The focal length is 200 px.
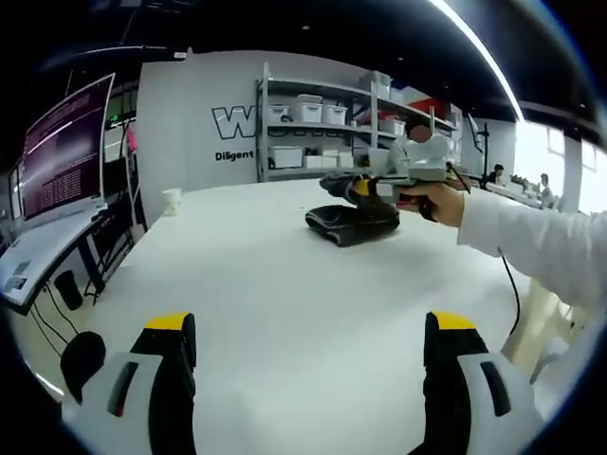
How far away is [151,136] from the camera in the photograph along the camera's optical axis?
175.3cm

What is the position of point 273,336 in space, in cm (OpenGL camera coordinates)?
(-3.5, -11.4, -18.6)

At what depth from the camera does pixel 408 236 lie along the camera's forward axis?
0.420 m

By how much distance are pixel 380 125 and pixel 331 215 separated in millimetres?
3184

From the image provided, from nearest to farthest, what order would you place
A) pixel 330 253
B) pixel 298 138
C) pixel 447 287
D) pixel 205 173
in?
pixel 447 287 < pixel 330 253 < pixel 205 173 < pixel 298 138

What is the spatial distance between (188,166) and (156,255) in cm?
237.6

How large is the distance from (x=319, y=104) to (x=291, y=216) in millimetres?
2042

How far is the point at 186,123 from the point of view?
6.508 feet

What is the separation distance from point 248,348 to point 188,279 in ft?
0.551

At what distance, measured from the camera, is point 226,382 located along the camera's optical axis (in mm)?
128

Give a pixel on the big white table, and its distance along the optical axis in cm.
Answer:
[285,313], 22.1 cm

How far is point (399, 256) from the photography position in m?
0.337

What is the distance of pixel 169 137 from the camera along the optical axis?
1.908 m

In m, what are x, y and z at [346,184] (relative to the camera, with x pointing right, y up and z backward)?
(0.074, 0.082, -0.367)

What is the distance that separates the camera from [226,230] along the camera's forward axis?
45.6 cm

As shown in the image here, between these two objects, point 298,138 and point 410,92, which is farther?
point 410,92

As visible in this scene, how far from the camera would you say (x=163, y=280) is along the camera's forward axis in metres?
0.260

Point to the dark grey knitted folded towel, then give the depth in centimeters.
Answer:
(353, 220), 40.9 centimeters

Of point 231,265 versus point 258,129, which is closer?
point 231,265
